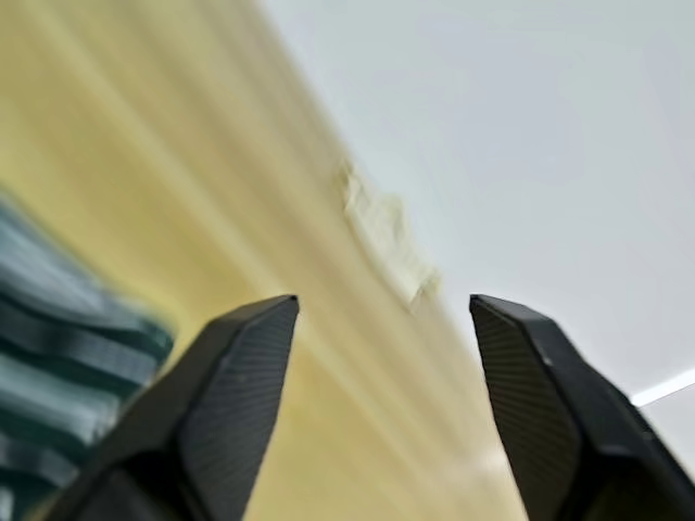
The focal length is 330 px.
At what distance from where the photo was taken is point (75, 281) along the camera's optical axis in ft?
0.49

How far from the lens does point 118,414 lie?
14.5cm

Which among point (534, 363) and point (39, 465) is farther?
point (39, 465)

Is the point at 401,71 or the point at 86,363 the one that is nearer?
the point at 86,363

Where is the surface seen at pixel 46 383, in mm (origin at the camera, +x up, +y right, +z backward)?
(-43, -122, -130)

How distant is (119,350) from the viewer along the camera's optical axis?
0.15 m

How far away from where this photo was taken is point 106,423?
14.0 cm

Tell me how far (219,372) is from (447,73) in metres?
0.57

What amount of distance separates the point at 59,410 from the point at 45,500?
3.2 cm

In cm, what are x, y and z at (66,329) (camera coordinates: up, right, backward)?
(-2.3, -12.2, -14.0)

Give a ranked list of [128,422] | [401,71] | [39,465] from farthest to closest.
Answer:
[401,71] > [39,465] > [128,422]

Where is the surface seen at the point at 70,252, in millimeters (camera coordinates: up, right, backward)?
(11, -130, -150)

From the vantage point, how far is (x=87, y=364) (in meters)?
0.14

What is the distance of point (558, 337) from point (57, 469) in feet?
0.58

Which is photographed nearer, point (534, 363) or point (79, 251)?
point (534, 363)

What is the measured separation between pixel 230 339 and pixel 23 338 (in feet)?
0.40

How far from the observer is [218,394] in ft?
0.20

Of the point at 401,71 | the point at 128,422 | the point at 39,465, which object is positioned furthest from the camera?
the point at 401,71

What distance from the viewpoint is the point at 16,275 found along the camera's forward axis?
131 millimetres

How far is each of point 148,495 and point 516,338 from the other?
0.07 meters

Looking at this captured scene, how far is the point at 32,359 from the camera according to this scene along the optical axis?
129 mm

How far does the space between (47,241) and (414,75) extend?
0.51 meters

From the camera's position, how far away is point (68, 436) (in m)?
0.13
